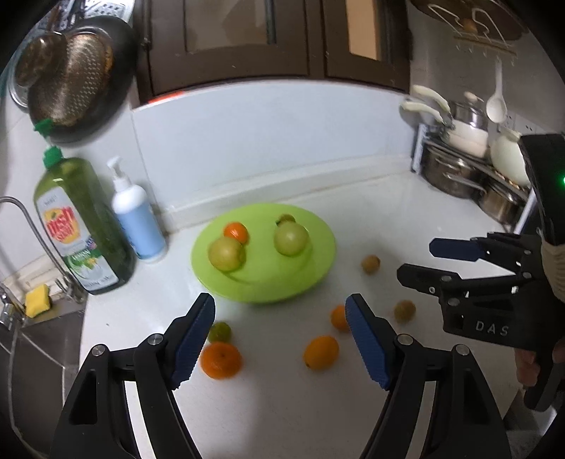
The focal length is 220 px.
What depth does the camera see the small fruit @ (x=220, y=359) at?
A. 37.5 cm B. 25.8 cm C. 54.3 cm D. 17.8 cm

D

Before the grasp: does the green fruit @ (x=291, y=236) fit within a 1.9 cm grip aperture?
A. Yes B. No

B

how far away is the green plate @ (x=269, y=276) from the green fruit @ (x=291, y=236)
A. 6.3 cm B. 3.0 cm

A

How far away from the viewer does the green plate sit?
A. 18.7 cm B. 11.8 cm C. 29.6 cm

C

